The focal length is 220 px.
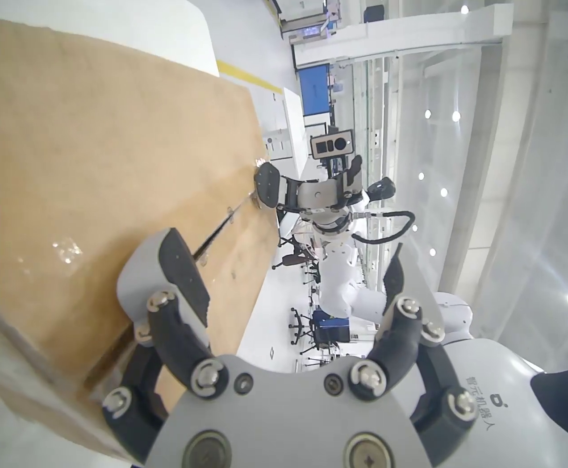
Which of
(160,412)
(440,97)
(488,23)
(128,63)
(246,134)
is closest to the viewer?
(160,412)

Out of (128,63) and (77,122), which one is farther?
(128,63)

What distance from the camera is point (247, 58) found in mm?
2473

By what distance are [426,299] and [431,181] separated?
6.433m

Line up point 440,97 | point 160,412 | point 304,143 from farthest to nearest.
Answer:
point 440,97
point 304,143
point 160,412

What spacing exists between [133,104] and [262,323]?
8.753ft

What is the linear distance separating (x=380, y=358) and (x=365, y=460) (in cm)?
2.6

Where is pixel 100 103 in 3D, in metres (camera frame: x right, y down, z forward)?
(-0.082, -0.058, 0.091)

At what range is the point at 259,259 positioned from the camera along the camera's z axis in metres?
0.288

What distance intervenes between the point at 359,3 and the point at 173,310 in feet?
20.992

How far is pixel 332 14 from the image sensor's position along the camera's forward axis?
13.560 ft

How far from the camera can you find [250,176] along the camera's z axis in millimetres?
257

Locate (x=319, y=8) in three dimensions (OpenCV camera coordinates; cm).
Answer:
(64.9, -431.5, 378.3)

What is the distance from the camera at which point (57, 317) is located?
71 mm

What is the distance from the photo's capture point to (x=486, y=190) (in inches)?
150.31

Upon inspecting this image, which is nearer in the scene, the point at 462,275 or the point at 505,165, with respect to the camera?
the point at 505,165

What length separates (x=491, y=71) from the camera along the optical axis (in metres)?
3.159

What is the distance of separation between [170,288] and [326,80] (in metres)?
6.489

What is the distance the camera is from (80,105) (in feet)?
0.272

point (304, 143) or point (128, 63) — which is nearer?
point (128, 63)

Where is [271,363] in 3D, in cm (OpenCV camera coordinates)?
(-15.2, 159.0, 258.3)

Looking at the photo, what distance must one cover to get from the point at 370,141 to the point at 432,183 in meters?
1.935

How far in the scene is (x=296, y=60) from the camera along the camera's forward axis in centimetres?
482.6
